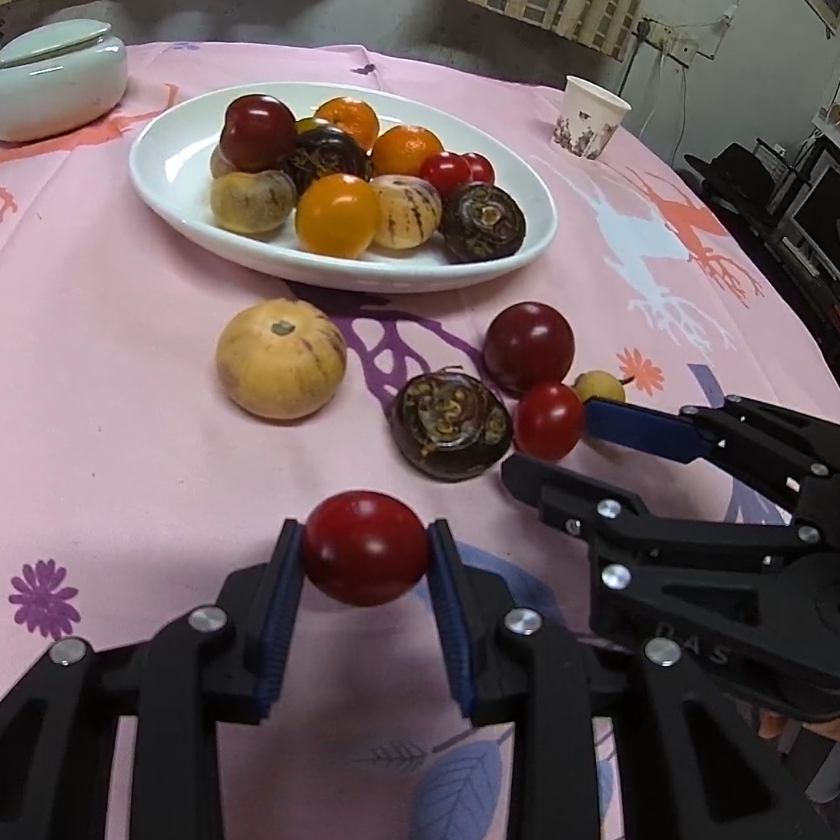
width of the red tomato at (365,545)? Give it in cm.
approximately 3.0 centimeters
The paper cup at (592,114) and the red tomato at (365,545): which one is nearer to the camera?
the red tomato
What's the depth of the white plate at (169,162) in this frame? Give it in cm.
approximately 23.9 centimeters
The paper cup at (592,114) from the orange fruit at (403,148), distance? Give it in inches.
approximately 10.8 inches
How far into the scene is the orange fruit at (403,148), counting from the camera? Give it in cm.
approximately 23.5 centimeters
